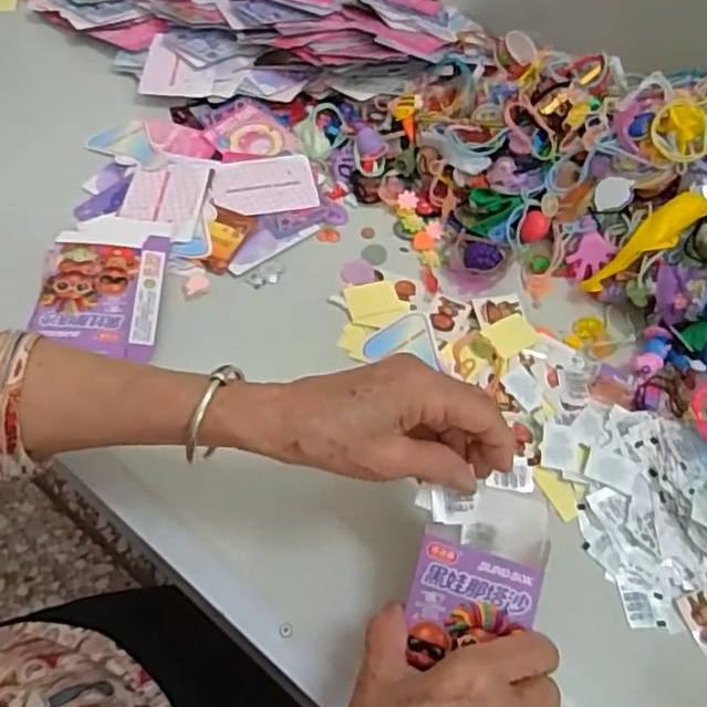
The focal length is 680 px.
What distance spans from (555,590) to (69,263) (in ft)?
1.35

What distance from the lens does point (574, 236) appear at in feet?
1.84

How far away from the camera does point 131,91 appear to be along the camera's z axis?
0.65 meters

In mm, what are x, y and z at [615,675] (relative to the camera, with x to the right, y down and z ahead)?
(154, 189, 407)

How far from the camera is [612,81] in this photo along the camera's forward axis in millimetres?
585

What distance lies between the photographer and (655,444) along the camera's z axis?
47.8cm

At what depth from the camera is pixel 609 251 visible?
1.808 feet

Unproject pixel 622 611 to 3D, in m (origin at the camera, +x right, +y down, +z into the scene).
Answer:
(0.167, 0.160, 0.428)

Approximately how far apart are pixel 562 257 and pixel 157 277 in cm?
32.5

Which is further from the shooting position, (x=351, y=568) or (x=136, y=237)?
(x=136, y=237)

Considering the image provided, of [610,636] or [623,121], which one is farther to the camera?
[623,121]

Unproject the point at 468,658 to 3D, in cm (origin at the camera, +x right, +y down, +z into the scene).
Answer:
(5.3, 14.1, 31.9)

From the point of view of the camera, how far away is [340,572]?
429 mm

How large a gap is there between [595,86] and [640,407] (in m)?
0.28

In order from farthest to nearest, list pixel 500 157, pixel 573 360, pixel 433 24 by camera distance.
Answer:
pixel 433 24
pixel 500 157
pixel 573 360

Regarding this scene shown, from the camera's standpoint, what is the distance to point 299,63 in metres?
0.65

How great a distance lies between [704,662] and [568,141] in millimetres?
404

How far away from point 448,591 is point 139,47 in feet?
1.93

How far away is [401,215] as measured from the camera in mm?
593

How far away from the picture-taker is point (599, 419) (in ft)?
1.60

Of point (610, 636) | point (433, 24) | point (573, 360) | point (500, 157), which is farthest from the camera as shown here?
point (433, 24)

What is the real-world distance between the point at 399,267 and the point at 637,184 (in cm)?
19.9
